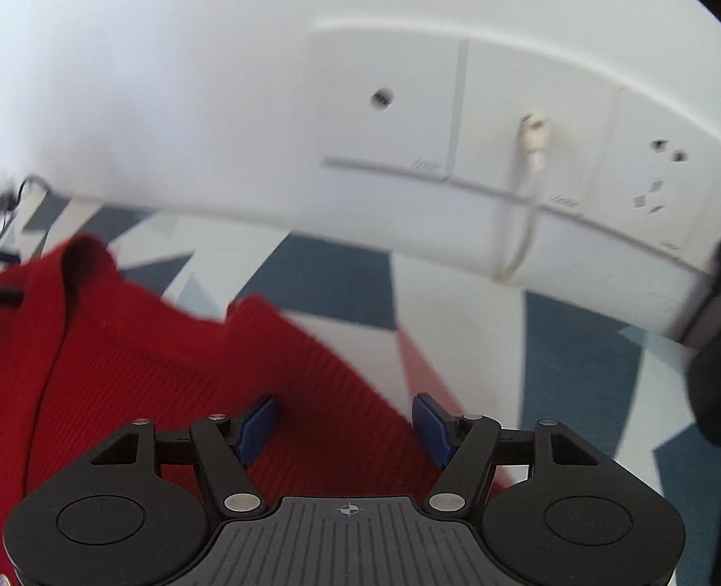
As seen in the photo, which lies farther from the camera: pixel (430,134) or pixel (497,519)?
A) pixel (497,519)
B) pixel (430,134)
B)
Which one is less deep in the scene, pixel (571,93) or pixel (311,168)?
A) pixel (311,168)
B) pixel (571,93)
B)
How much distance separates the camera from pixel (266,45)?
A) 108mm
B) 155mm
B)
